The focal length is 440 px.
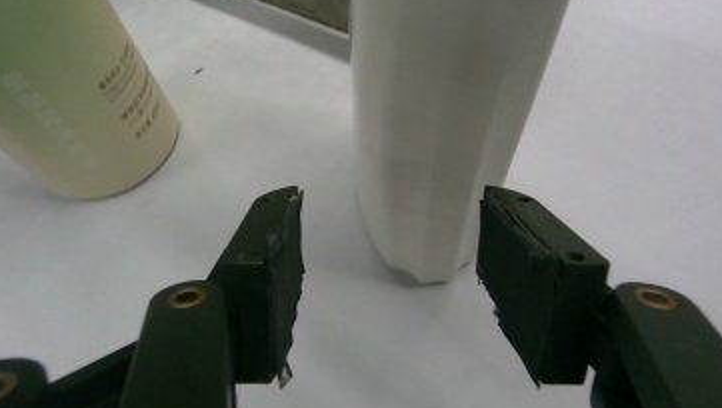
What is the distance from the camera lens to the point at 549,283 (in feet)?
0.24

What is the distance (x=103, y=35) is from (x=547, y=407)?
0.23 metres

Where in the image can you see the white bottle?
(451, 107)

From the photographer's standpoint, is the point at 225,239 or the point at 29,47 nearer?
the point at 29,47

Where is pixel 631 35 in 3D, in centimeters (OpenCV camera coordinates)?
(16.5, -10.4, 26.5)

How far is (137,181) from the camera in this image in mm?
223

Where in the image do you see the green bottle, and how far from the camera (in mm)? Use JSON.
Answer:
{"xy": [41, 77], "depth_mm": 162}

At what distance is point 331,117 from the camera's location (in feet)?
0.80

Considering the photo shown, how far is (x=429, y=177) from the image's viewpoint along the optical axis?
0.14 m

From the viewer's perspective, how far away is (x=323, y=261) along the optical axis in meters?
0.20

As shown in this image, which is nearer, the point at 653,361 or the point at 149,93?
the point at 653,361

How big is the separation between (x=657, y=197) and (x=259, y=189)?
0.19m

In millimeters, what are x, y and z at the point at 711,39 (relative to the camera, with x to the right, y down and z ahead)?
(208, -98, 259)

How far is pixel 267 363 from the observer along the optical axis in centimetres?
7.6

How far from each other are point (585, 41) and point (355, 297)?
0.21 metres

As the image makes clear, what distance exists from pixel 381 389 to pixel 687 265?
14.1 centimetres

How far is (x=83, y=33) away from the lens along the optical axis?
0.17 meters

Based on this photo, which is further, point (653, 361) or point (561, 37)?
point (561, 37)

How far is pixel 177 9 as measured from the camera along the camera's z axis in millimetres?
310
